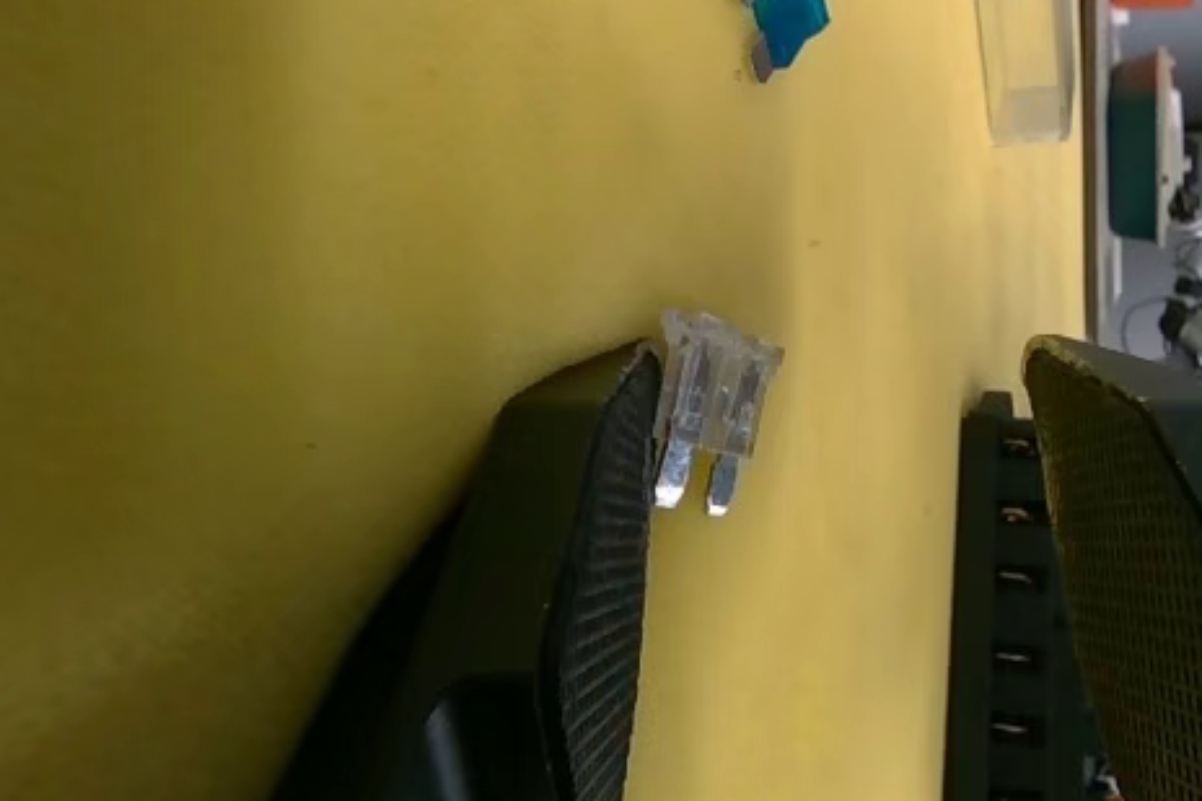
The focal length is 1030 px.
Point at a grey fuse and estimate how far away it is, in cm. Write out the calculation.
Position in the image: (716, 403)
Endpoints: (712, 514), (723, 320)
Size in the image = √((723 - 712)² + (514 - 320)²) = 194 px
Real size ≈ 2.0 cm
Distance = focal length × real size / size in the image = 1030 × 2.0 / 194 = 10.6 cm
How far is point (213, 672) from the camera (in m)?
0.06
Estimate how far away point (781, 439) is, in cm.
12.9
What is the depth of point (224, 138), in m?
0.06
